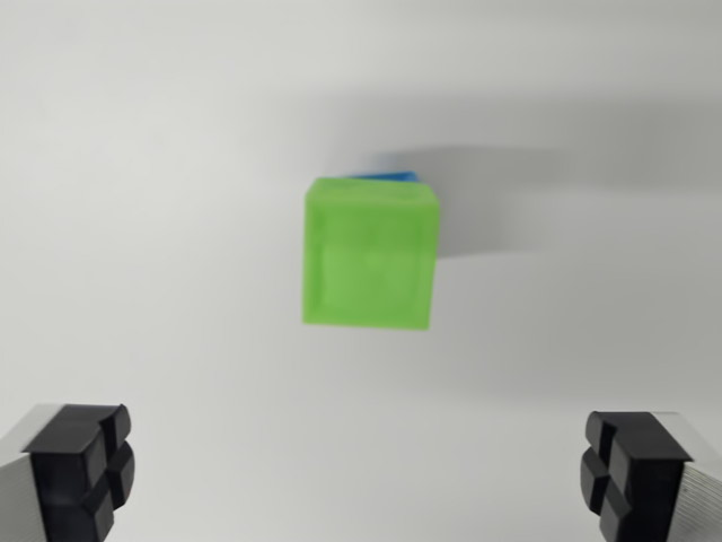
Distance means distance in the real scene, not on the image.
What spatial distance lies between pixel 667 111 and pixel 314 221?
21.4cm

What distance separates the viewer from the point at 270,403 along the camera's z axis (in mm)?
366

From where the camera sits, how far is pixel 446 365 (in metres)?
0.357

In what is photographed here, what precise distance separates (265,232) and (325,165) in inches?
2.07

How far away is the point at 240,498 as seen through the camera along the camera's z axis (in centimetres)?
38.6

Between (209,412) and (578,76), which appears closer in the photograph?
(578,76)

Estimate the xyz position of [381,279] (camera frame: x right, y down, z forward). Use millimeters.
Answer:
(5, 3, 232)

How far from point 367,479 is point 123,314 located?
188mm

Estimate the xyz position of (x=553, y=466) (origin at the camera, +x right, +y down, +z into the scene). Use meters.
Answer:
(0.121, 0.127, 0.377)

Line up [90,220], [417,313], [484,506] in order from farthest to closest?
[484,506]
[90,220]
[417,313]

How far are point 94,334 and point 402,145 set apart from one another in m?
0.220

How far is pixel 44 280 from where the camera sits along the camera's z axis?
1.128 feet

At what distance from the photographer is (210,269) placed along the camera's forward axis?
34.1 centimetres

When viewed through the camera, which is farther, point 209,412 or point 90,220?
point 209,412

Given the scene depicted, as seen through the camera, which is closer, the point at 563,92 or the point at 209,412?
the point at 563,92

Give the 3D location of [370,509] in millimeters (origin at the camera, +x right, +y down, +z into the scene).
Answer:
(1, 160, 388)

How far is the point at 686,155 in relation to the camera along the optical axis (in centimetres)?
31.8

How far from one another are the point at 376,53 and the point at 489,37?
0.060m

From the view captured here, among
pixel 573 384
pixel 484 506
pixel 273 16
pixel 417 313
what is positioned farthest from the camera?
pixel 484 506

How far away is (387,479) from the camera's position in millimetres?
381

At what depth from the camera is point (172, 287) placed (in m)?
0.345

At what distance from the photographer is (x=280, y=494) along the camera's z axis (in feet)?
1.263

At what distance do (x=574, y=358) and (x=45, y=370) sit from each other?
1.082 feet
